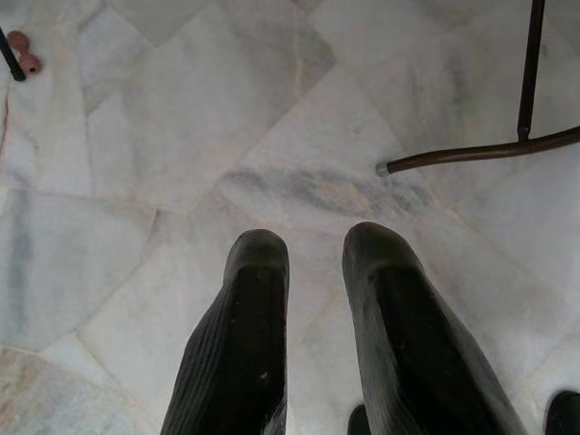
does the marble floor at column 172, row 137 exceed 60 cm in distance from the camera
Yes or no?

Yes.

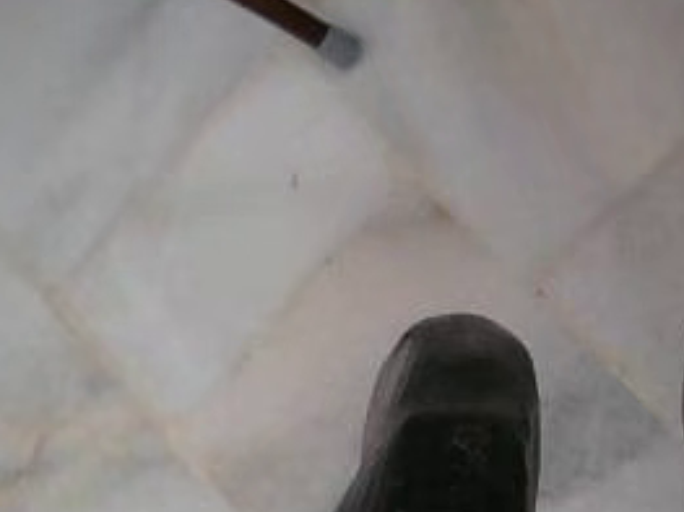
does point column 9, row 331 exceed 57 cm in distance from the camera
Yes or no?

Yes.

